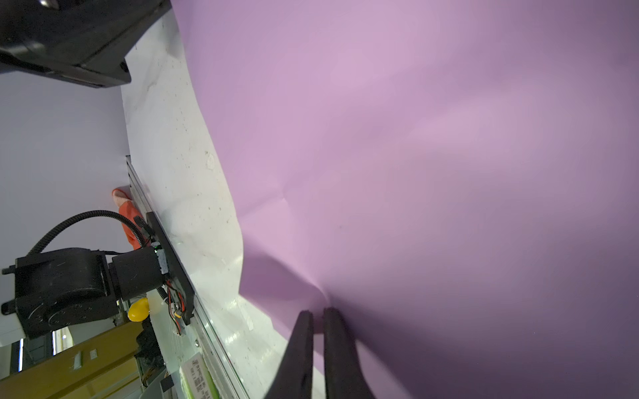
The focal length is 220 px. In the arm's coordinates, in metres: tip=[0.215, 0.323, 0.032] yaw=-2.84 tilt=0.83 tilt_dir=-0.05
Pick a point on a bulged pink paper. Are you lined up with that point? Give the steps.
Bulged pink paper: pixel (424, 135)
Spot straight below the gripper: (330, 308)
Error right in the image ≈ 0.041 m
Error up in the image ≈ 0.071 m
Image right, in the arm's axes = (cos(yaw), sin(yaw)) = (cos(-2.84), sin(-2.84)) = (-0.955, -0.297)
Image up, in the arm's axes = (-sin(yaw), cos(yaw)) = (0.297, -0.955)
Move = error right × image right + error up × image up = 0.041 × (-0.955, -0.297) + 0.071 × (0.297, -0.955) = (-0.018, -0.080) m
Target = tip + move = (0.215, 0.323) + (-0.018, -0.080) = (0.197, 0.243) m
Distance to move = √((-0.018)² + (-0.080)²) = 0.082 m
Lined up (within 0.02 m)? 0.082 ≥ 0.02, so no
